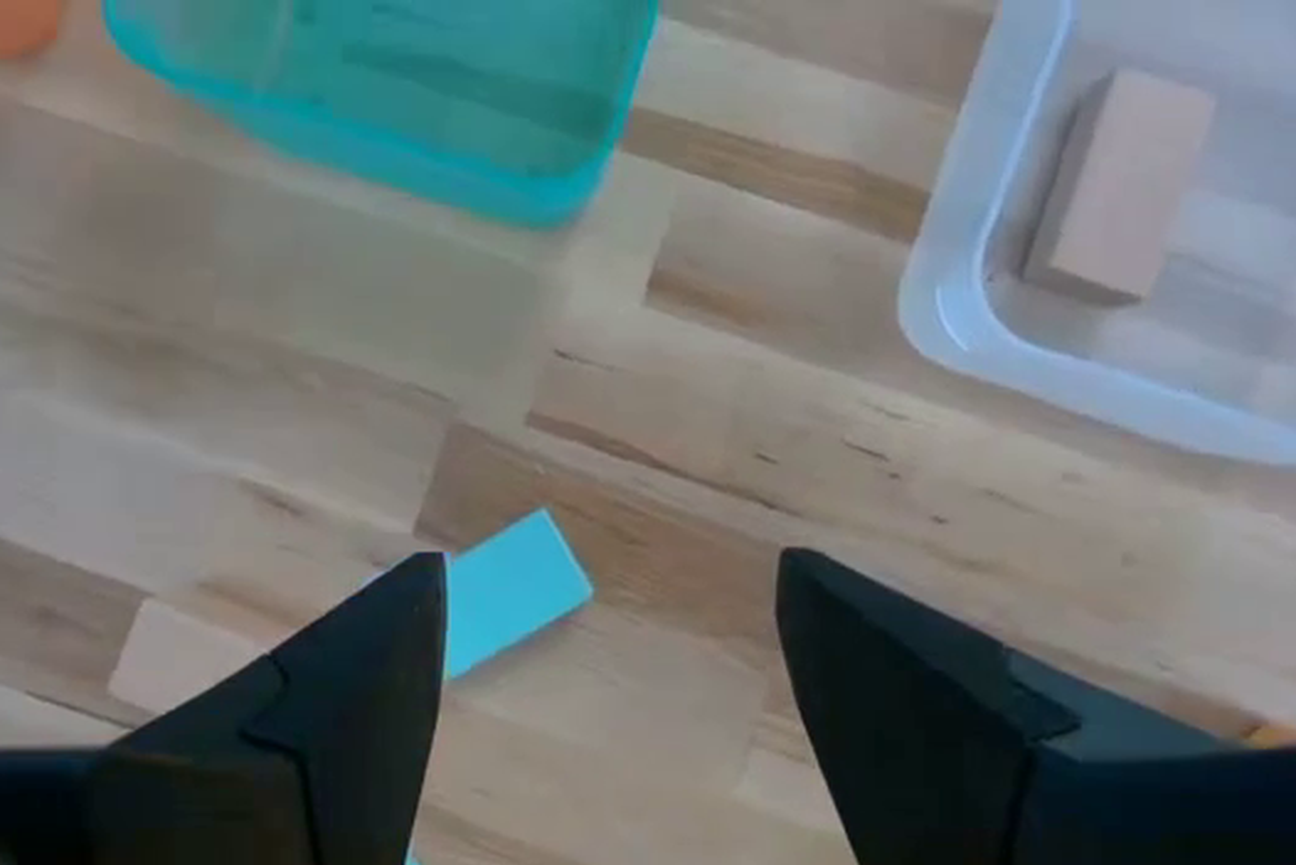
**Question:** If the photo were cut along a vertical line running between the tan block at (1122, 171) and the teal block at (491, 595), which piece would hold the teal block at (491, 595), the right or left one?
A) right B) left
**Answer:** B) left

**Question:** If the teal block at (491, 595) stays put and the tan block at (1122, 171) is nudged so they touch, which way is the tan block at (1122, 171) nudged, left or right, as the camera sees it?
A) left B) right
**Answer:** A) left

